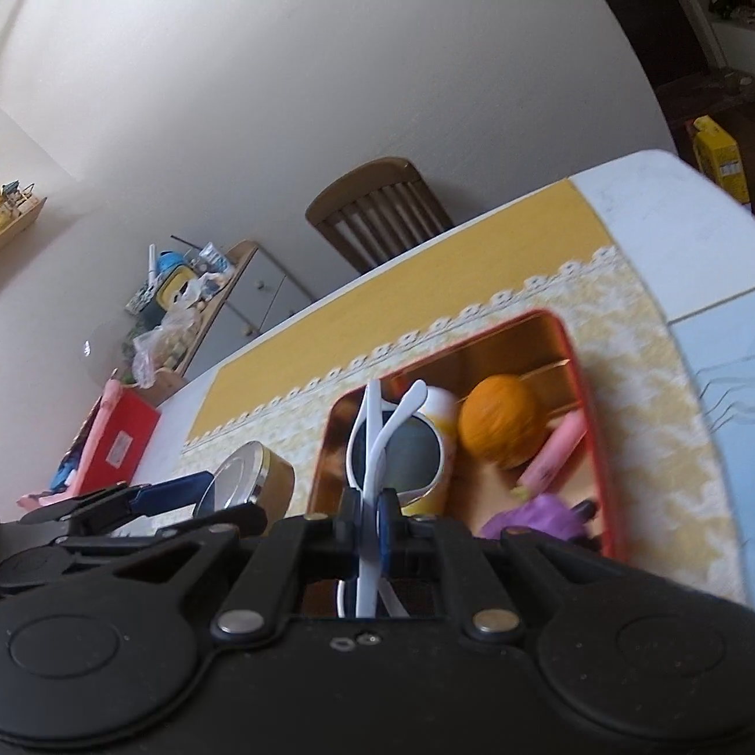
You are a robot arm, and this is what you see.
Any idea how wide the orange is? Use m. Answer in JSON. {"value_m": 0.052}
Please tell me the depth of the orange as seen from the camera. Use m. Answer in JSON. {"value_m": 0.231}
